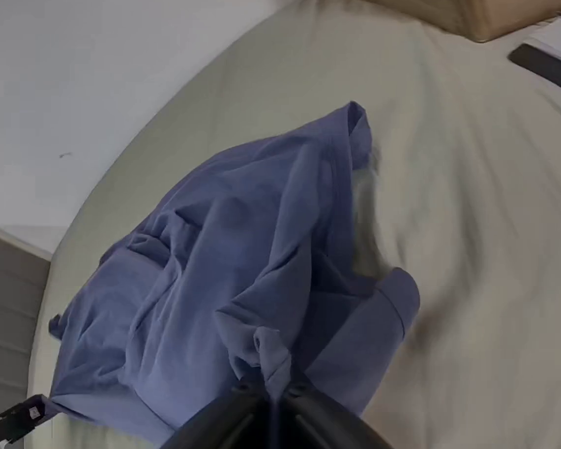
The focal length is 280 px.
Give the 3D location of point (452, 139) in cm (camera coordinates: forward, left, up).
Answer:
(18.1, -12.9, 6.6)

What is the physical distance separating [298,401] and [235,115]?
39.6 cm

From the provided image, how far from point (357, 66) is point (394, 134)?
136 millimetres

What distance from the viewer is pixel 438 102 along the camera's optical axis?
20.3 centimetres

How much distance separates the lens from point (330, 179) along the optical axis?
195mm

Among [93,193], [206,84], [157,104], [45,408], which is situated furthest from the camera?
[93,193]

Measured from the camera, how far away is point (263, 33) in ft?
1.83

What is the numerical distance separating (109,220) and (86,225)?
24.8cm

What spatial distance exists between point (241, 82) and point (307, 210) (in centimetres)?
38.2

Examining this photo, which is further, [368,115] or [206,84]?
[206,84]

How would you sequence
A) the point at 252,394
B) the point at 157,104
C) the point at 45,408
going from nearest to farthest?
the point at 252,394
the point at 45,408
the point at 157,104

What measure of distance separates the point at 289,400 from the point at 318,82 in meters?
0.33

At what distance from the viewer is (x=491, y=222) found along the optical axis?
0.462 ft

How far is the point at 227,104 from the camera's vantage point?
1.442 ft

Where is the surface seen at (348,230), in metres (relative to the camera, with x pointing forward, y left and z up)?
(0.183, -0.045, -0.004)

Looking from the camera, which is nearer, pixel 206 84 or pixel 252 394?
pixel 252 394

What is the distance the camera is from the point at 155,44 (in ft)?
2.04

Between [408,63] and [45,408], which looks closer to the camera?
[408,63]

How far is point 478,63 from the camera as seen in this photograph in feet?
0.65

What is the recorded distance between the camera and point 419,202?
0.17 meters

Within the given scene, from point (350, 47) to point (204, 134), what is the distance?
25.7cm

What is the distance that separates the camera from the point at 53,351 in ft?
1.58

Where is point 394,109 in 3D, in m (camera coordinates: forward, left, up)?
(0.227, -0.101, 0.105)
